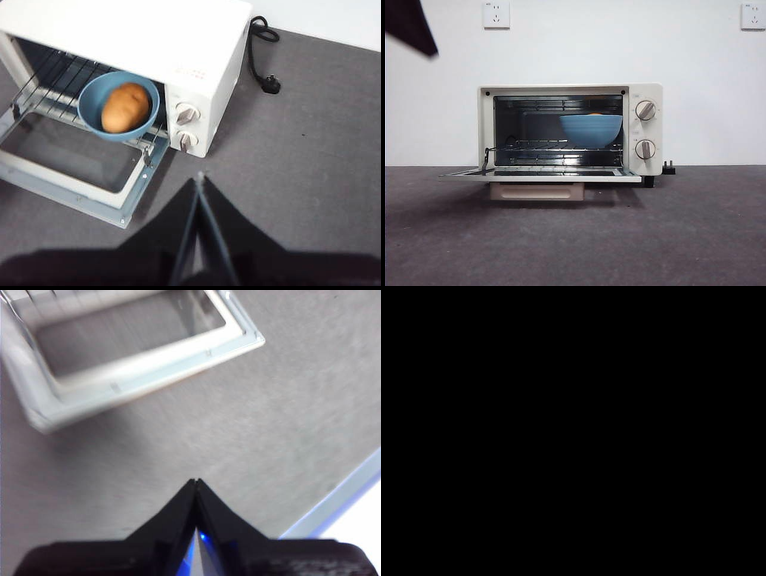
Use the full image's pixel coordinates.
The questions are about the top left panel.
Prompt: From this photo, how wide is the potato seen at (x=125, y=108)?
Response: Approximately 2.7 inches.

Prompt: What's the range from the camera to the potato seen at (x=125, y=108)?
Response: 18.9 inches.

